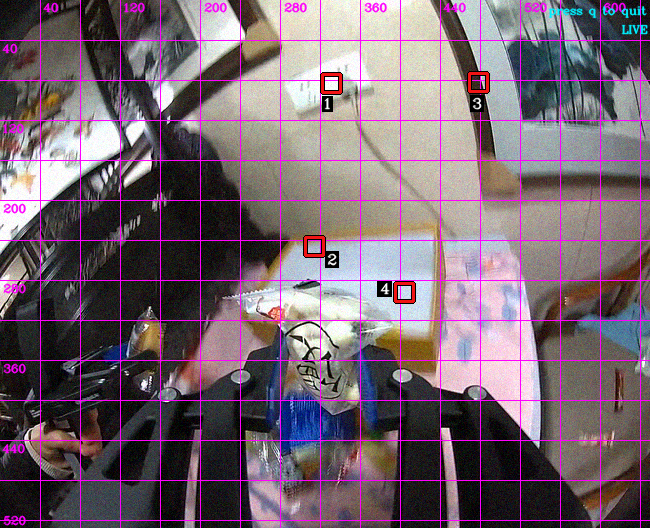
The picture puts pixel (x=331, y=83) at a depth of 16.0 inches.
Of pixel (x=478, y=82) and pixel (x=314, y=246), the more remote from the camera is pixel (x=314, y=246).
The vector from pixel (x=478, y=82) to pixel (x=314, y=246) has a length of 19.0 inches.
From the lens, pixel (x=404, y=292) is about 19.1 inches away.
